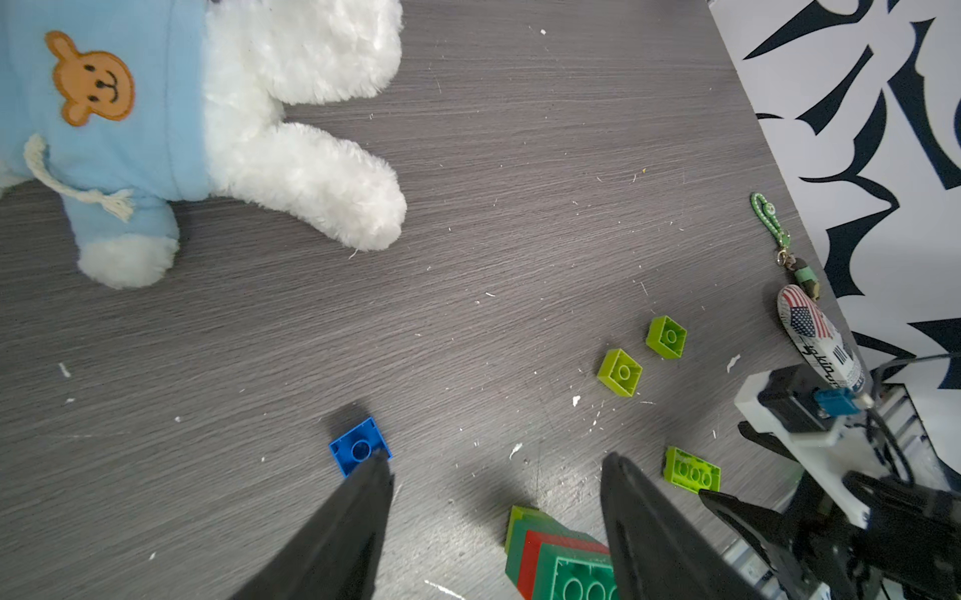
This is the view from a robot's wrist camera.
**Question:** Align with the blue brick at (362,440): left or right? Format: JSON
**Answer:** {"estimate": "left"}

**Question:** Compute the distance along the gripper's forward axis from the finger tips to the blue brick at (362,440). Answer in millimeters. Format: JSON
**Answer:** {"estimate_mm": 102}

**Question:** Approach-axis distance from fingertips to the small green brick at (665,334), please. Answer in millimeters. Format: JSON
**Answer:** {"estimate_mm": 238}

